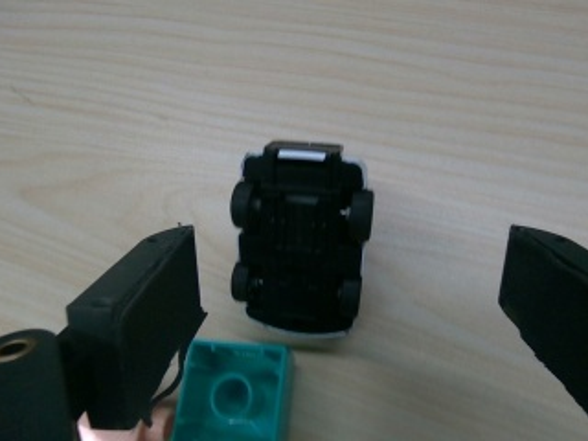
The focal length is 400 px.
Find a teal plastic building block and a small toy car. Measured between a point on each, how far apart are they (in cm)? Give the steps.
Teal plastic building block: pixel (234, 394), depth ≈ 12.6 cm
Small toy car: pixel (300, 243), depth ≈ 12.7 cm
Offset in the image plane ≈ 5.2 cm
Depth offset = 12.7 - 12.6 = 0.1 cm
Total distance = √(offset in the image plane² + depth offset²) = √(5.2² + 0.1²) = 5.2 cm
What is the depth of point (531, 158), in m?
0.17
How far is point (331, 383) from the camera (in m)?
0.14
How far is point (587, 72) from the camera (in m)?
0.19
